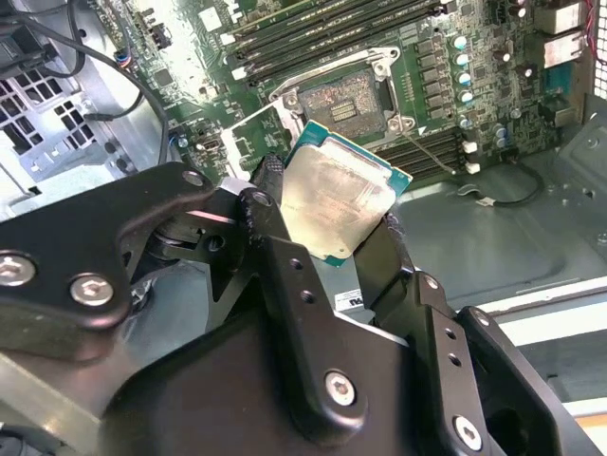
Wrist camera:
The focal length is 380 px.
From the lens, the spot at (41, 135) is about 10.5 inches away.
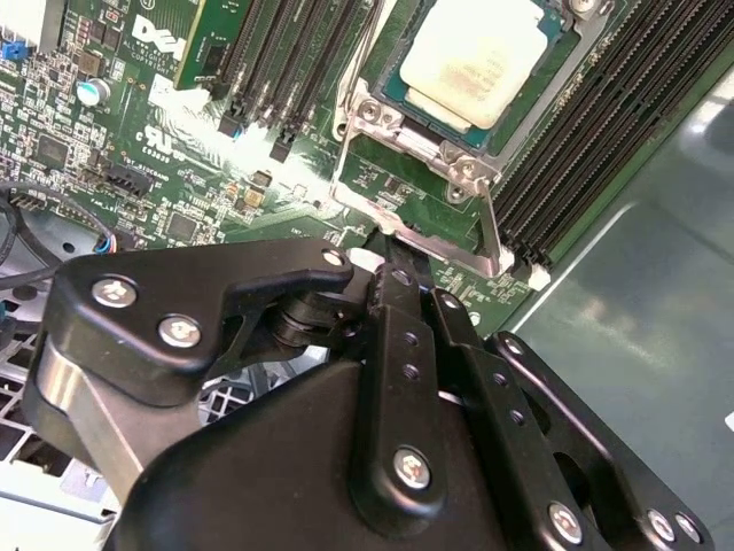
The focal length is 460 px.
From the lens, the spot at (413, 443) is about 2.6 inches away.
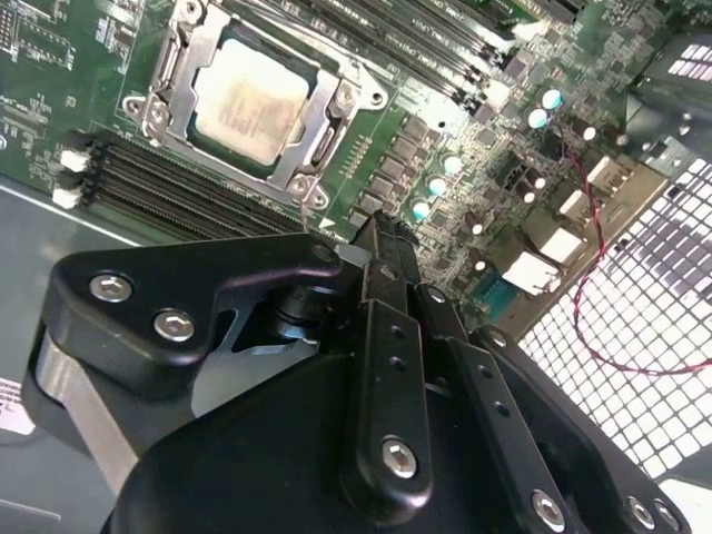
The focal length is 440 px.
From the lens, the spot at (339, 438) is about 2.7 inches away.
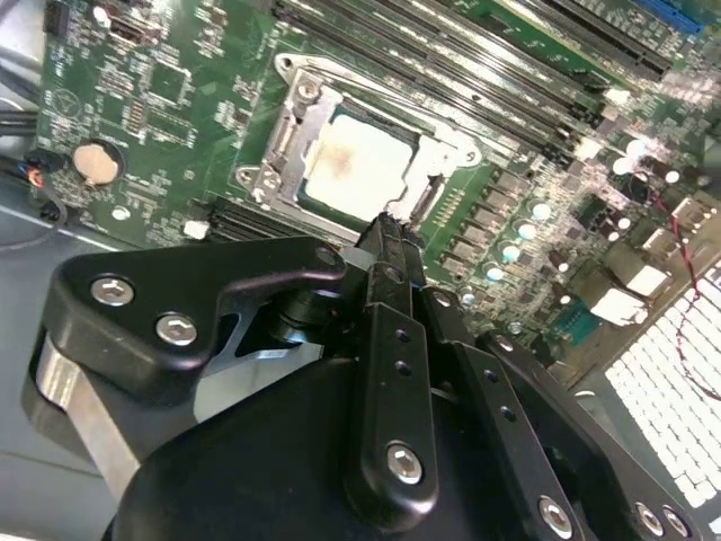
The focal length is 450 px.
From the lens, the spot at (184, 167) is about 8.5 inches away.
